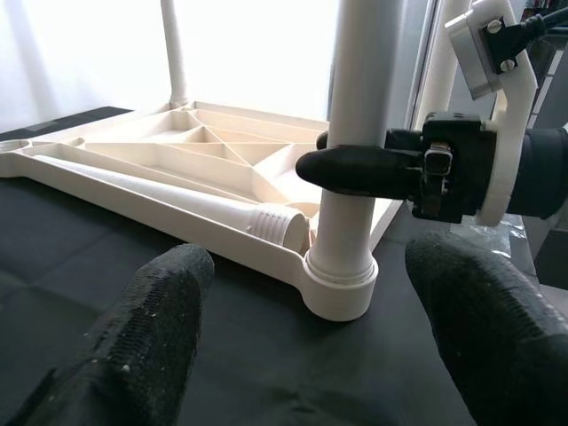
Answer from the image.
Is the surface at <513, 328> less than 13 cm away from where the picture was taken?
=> yes
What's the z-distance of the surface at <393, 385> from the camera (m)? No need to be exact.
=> 0.22
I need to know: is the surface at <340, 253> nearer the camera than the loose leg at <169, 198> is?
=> yes
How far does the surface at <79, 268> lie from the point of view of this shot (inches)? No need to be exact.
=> 12
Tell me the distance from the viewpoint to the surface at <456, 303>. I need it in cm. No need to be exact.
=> 8
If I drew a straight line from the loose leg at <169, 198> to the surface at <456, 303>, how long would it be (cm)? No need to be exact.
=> 31
